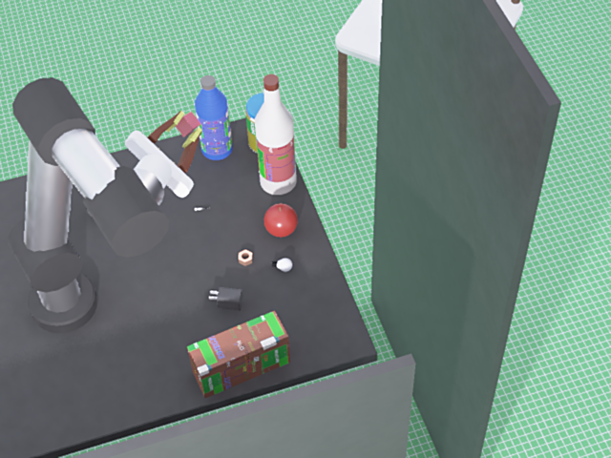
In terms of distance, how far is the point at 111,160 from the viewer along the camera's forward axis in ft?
5.823

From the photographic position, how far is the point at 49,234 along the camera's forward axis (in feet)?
6.388

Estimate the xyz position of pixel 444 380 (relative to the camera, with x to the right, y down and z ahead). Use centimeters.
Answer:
(33.2, 36.2, 267.7)

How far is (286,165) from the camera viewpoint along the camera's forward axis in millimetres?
2260

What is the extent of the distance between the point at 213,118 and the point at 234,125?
0.539 feet

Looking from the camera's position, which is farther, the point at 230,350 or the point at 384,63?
the point at 384,63

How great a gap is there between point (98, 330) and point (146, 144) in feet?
1.471

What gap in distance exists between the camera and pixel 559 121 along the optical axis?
3.639 metres

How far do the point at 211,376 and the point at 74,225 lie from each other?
0.503 meters

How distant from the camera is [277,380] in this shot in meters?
2.064

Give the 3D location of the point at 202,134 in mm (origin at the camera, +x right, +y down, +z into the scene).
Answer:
(-214, -198, 2331)

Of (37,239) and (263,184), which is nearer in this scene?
(37,239)

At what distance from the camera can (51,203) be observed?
1.895 metres

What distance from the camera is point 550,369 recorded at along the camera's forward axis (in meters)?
3.095

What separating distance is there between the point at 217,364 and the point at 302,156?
65.87 inches

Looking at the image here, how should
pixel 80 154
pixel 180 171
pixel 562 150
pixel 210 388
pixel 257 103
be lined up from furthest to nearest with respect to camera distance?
pixel 562 150 → pixel 257 103 → pixel 210 388 → pixel 180 171 → pixel 80 154

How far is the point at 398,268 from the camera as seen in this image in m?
2.818
